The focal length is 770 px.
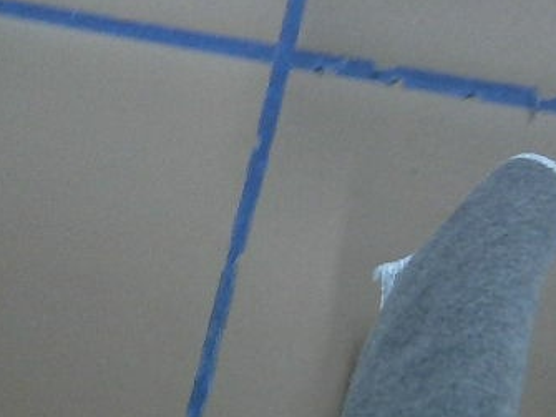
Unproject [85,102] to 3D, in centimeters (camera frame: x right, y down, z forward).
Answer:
(-10.4, -5.7, 43.1)

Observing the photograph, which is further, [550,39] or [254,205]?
[254,205]

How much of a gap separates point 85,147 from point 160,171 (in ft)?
0.157

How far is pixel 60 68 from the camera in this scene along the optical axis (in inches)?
17.28

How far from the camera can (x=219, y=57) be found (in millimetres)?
406

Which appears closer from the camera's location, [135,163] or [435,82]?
[435,82]

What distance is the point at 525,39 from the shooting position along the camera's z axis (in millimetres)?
353

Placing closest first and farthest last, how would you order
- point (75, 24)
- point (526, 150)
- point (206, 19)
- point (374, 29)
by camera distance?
1. point (526, 150)
2. point (374, 29)
3. point (206, 19)
4. point (75, 24)

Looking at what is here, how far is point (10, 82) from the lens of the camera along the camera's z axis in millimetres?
449

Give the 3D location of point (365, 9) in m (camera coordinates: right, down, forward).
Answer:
(0.043, -0.098, 0.382)

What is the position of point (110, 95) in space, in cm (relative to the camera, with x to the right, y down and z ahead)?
(-9.0, -6.0, 42.6)

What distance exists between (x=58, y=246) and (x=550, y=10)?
0.279 metres

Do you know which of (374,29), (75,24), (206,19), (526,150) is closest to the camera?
(526,150)

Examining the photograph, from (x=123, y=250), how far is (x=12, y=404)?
0.108 m

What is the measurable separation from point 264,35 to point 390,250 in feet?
0.419

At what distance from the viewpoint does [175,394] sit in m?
0.396

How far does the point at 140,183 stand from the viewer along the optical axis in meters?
0.415

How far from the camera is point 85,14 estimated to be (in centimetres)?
43.7

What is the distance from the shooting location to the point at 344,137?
0.379m

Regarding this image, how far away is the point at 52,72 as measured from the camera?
441 millimetres

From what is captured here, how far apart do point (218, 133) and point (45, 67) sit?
0.112 meters
